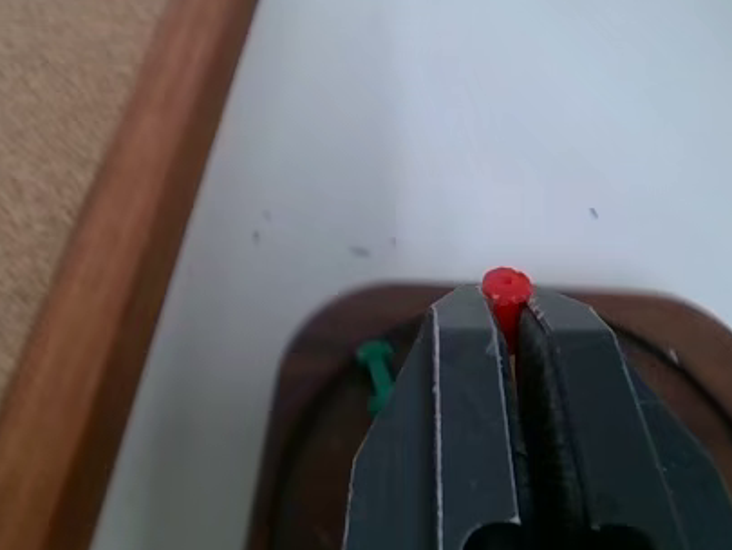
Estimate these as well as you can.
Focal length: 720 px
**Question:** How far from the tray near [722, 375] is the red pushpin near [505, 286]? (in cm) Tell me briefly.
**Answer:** I get 5.6 cm.

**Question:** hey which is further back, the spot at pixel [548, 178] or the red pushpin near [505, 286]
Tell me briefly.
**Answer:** Farther: the spot at pixel [548, 178]

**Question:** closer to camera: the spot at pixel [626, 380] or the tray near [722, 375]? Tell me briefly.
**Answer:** The spot at pixel [626, 380] is closer.

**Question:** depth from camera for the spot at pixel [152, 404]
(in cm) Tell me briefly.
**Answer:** 13.7 cm.

